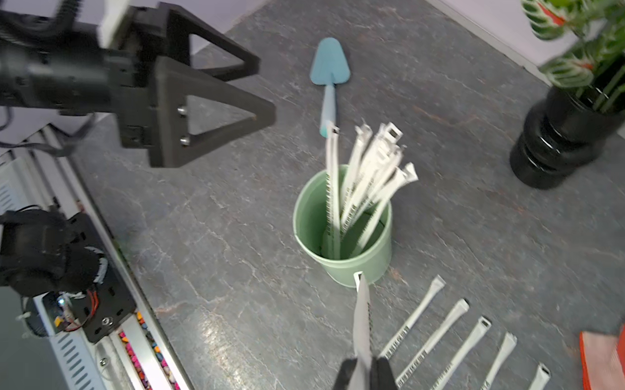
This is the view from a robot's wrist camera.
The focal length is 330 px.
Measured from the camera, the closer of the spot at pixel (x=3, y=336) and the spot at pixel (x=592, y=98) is the spot at pixel (x=592, y=98).
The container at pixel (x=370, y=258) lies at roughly 348mm from the camera.
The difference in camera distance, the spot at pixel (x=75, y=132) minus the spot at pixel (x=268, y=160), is 121mm.
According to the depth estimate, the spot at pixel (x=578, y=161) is 380mm from the camera.
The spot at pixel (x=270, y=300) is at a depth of 494mm.
